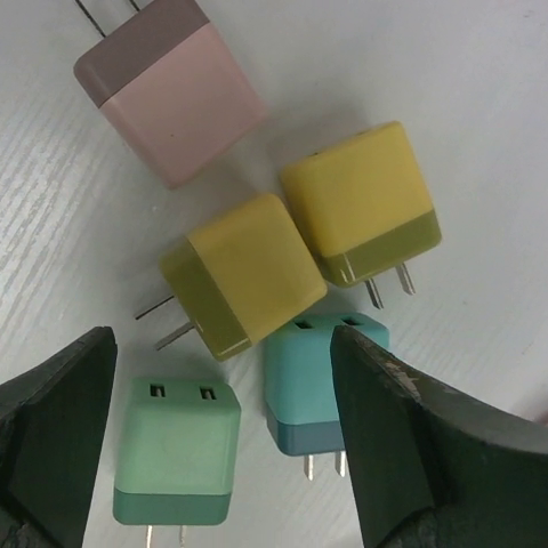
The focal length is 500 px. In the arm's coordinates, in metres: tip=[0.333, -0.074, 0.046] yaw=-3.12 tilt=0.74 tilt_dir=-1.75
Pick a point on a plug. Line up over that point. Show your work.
Plug: at (300, 393)
Where the gripper would land: (217, 327)
Error right in the picture ~ 0.028 m
Error up in the picture ~ -0.025 m
Picture right, in the arm's axes = (cos(yaw), sin(yaw)) = (cos(-3.12), sin(-3.12)) = (-1.000, -0.022)
Picture up, in the arm's axes = (-sin(yaw), cos(yaw)) = (0.022, -1.000)
Move = error right * picture right + error up * picture up = 0.028 * (-1.000, -0.022) + (-0.025) * (0.022, -1.000) = (-0.029, 0.024) m
Goal = tip + move = (0.333, -0.074) + (-0.029, 0.024) = (0.304, -0.050) m
Length of the move = sqrt((-0.029)**2 + 0.024**2) = 0.038 m
Lined up before the move (within 0.02 m)? 0.038 >= 0.02, so no
